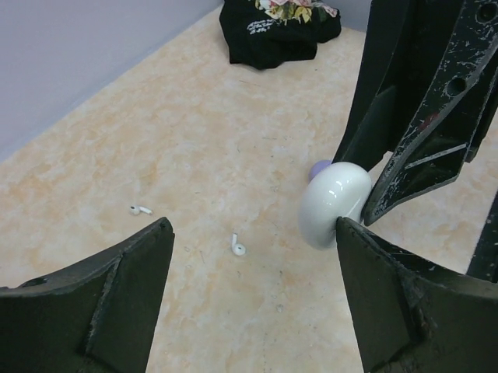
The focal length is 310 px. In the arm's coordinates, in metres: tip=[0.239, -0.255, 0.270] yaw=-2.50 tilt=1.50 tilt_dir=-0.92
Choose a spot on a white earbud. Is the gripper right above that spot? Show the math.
White earbud: pixel (135, 210)
Where the gripper would land: (279, 331)
Error right in the picture: about -0.202 m
Error up in the picture: about 0.159 m
Picture right, in the arm's axes = (cos(yaw), sin(yaw)) = (cos(-2.50), sin(-2.50)) = (-0.801, -0.598)
Picture up, in the arm's axes = (-sin(yaw), cos(yaw)) = (0.598, -0.801)
Move = error right * picture right + error up * picture up = -0.202 * (-0.801, -0.598) + 0.159 * (0.598, -0.801) = (0.257, -0.007) m
New position = tip + move = (0.239, -0.255) + (0.257, -0.007) = (0.496, -0.262) m
Length of the move = sqrt(0.257^2 + (-0.007)^2) = 0.257 m
Lined up (within 0.02 m)? 0.257 >= 0.02, so no
